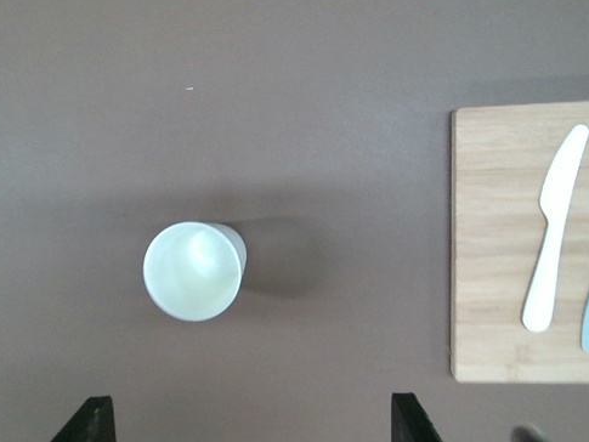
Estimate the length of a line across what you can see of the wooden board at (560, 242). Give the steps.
Physical size ~ 23.6 cm
Edge pixels: (560, 103), (560, 381)
Apparent size = 381 - 103 = 278 px
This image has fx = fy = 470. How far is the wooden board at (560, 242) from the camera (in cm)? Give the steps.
Distance from the camera = focal length * physical size / apparent size = 470 * 23.6 / 278 = 39.9 cm
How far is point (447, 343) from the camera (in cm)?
42.3
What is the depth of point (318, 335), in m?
0.43
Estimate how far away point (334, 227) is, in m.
0.42
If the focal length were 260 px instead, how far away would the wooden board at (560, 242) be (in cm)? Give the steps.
Distance from the camera = focal length * physical size / apparent size = 260 * 23.6 / 278 = 22.1 cm
